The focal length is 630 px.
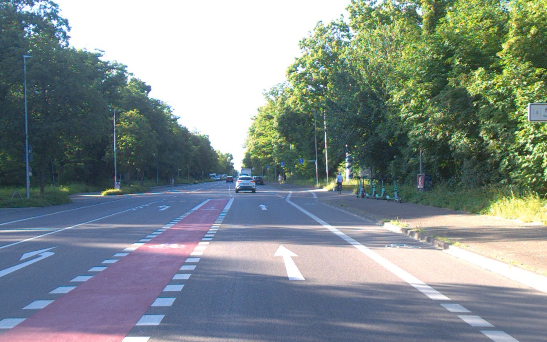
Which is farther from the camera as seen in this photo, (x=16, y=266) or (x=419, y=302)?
(x=16, y=266)

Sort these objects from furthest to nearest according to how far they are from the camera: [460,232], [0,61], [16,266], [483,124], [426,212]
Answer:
[0,61], [483,124], [426,212], [460,232], [16,266]

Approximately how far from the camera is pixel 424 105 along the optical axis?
1115 inches

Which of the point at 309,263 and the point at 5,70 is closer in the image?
the point at 309,263

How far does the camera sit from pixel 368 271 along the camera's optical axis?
10492 millimetres

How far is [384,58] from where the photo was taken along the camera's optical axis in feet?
144

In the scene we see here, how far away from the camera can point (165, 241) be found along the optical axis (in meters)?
15.0

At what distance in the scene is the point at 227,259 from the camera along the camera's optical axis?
1164cm

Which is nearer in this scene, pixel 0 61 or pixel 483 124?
pixel 483 124

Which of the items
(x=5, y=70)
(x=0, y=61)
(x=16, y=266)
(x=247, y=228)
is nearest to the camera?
(x=16, y=266)

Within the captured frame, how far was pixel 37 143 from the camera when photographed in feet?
129

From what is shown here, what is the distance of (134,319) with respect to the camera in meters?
6.78

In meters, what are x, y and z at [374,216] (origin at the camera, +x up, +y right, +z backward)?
(-1.55, 3.60, -22.55)

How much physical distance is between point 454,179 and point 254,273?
21.6 metres

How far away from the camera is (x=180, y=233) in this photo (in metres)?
17.2

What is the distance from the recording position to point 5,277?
32.0 feet

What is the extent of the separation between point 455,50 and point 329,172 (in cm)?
5078

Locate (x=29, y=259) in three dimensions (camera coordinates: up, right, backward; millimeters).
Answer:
(-1607, -4622, -11948)

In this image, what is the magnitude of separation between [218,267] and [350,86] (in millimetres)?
35053

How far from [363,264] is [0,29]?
41566 mm

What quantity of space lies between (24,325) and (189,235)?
994cm

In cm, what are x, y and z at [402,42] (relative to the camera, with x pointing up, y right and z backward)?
(737, 775, -3808)

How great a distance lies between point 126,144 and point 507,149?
5830cm
